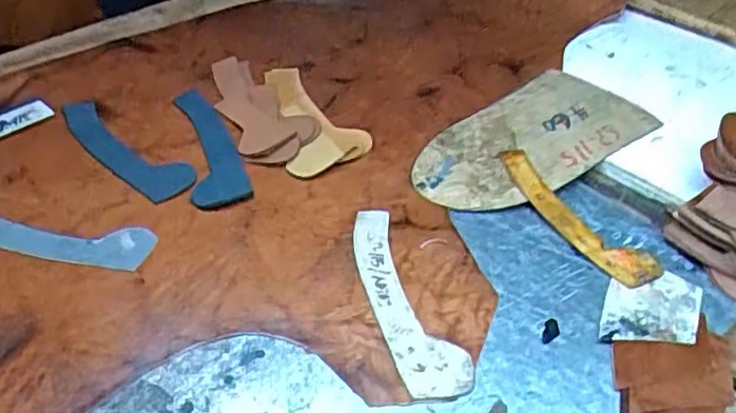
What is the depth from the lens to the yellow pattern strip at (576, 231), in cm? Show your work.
Edge pixels: (500, 157), (653, 281)
True size parallel to the image plane ≈ 19.2 cm
Size in pixels = √((653 - 500)² + (281 - 157)²) = 197 px
Focal length ≈ 670 px
Distance = focal length · true size / size in pixels = 670 · 19.2 / 197 = 65.3 cm
